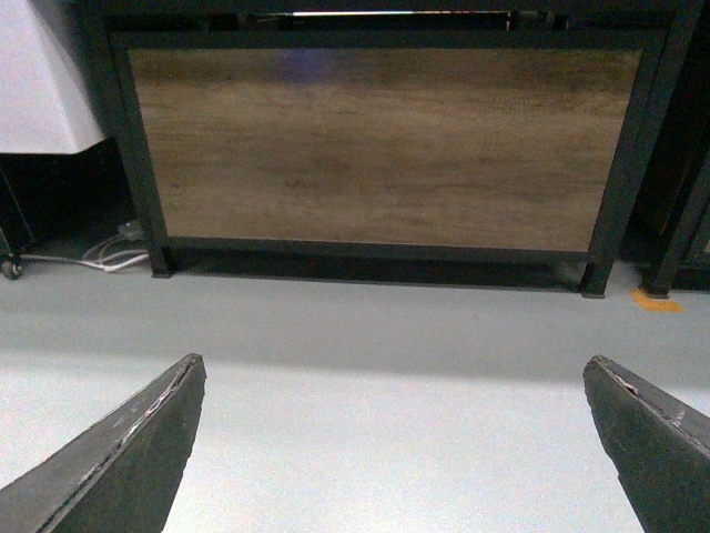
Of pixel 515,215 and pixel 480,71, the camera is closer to pixel 480,71.
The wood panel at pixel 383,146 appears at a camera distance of 867 millimetres.
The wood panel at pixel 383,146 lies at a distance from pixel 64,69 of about 639 millimetres.
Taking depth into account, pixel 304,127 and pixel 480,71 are 341 millimetres apart.
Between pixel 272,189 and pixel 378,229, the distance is 244 millimetres.
